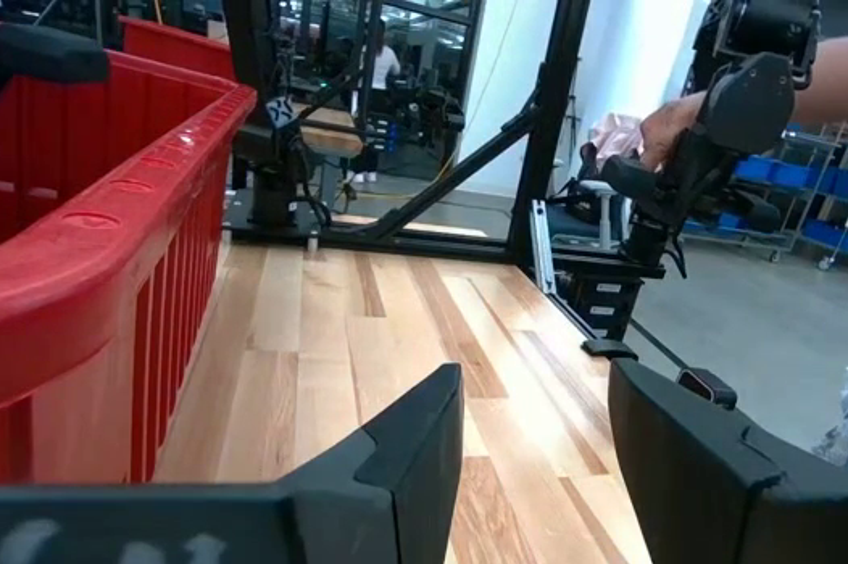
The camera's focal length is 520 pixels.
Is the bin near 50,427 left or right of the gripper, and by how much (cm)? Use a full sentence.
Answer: To line the gripper up with the bin near 50,427, it needs to move 11.4cm to the left.
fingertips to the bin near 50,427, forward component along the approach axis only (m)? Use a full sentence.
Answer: The along-axis distance from the fingertips to the bin near 50,427 works out to 0.006m.
